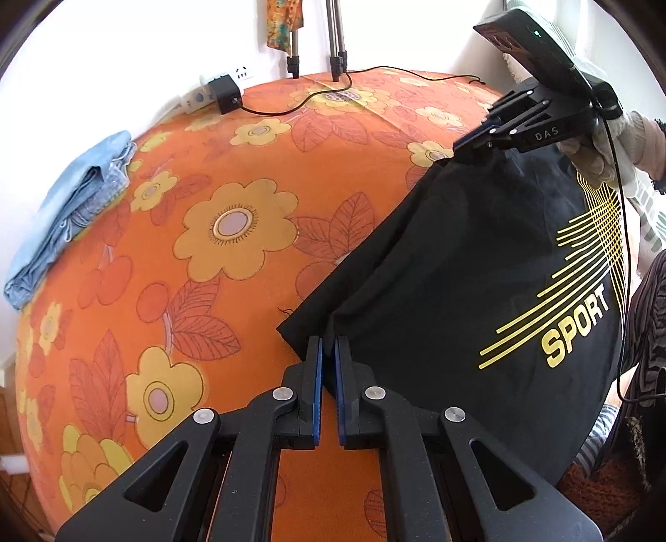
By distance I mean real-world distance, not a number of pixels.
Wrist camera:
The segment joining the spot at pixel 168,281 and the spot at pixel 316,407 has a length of 155 millimeters.
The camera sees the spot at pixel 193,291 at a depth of 162 millimeters.
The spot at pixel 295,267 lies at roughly 167 millimeters from the camera.
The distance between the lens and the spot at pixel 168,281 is 167 millimeters.
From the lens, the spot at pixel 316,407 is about 73 millimeters away.
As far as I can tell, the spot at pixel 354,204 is 195 millimeters from the camera.
